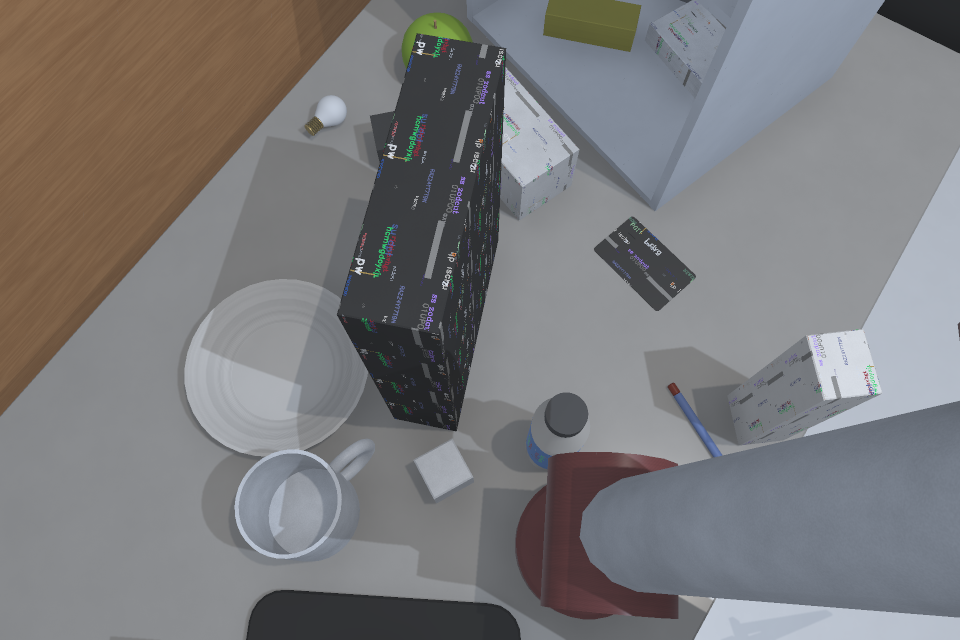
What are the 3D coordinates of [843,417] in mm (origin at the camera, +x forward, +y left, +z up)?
(1546, -742, -199)

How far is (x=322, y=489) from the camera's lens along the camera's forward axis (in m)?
0.649

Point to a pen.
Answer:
(694,420)

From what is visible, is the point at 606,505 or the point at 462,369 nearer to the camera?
the point at 606,505

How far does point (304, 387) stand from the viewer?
2.227ft

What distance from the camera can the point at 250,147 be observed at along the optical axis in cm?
76.4

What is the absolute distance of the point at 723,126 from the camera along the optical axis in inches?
25.91

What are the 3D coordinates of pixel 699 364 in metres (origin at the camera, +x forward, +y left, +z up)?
(0.688, -0.199, -0.040)

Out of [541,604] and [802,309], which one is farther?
[802,309]

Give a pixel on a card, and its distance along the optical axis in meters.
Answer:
[644, 263], 0.720 meters

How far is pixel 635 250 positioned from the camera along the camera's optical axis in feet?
2.376

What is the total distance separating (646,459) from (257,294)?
39.7 centimetres

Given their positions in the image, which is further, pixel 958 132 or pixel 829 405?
pixel 958 132

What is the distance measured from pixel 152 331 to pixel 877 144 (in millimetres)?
730

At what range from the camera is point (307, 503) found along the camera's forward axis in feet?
2.118

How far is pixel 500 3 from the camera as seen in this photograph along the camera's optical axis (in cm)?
81.0

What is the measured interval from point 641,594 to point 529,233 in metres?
0.384

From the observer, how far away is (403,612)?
61.1cm

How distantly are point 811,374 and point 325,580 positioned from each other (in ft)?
1.354
